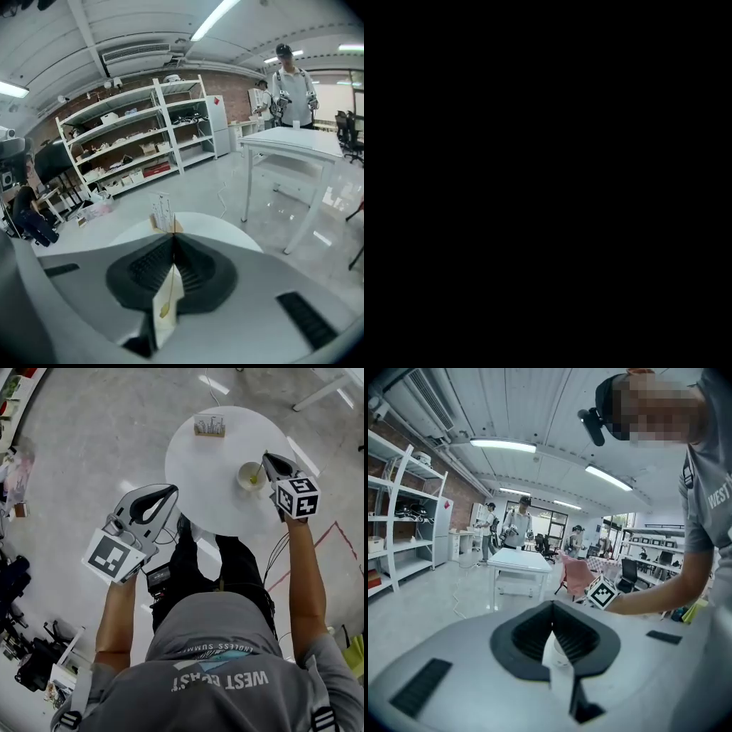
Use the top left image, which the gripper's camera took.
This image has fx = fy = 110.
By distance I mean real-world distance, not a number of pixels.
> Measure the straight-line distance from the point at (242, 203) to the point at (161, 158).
around 6.9 feet
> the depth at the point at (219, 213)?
around 3.8 feet
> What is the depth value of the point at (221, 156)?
around 8.8 feet
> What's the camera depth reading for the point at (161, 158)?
around 8.7 feet
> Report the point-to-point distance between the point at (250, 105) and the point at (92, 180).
around 17.6 feet
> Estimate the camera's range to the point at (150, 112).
around 6.0 feet
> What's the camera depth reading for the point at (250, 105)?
around 10.5 feet
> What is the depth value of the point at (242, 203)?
around 3.9 feet
